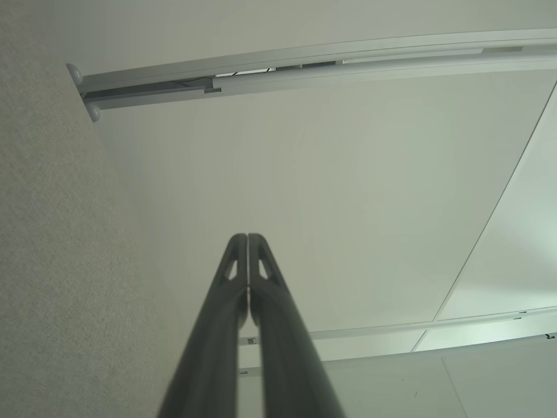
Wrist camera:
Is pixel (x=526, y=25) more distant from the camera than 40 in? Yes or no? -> No
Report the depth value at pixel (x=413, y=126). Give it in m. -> Approximately 0.627 m.
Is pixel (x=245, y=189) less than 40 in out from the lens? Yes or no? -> Yes
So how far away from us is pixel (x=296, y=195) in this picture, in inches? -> The camera is 28.2 in from pixel (x=296, y=195).
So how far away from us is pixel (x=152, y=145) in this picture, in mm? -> 599 mm or so.
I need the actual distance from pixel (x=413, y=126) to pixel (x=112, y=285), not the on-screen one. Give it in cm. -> The distance is about 62.7 cm.
